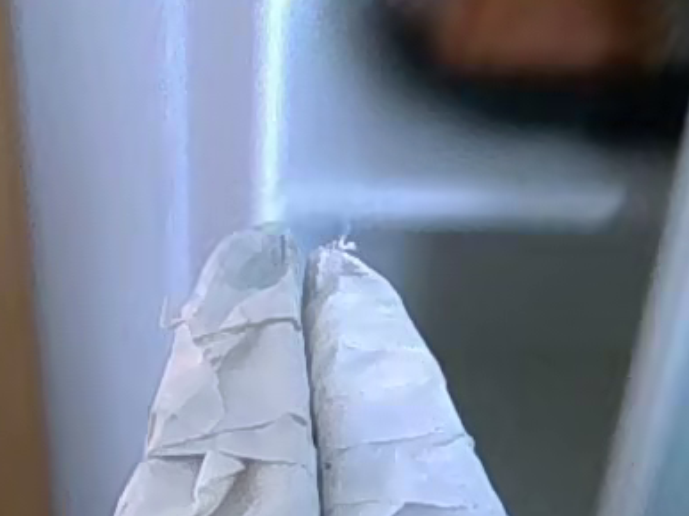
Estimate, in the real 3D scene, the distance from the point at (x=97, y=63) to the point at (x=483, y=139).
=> around 347 millimetres
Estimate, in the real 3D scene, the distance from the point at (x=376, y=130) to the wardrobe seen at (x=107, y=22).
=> around 314 millimetres
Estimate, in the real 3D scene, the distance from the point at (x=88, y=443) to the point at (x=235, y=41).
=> around 289 millimetres
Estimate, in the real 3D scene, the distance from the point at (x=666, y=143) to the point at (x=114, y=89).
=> around 438 millimetres
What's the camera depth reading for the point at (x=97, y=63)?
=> around 651 millimetres
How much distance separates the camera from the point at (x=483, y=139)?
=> around 898 millimetres
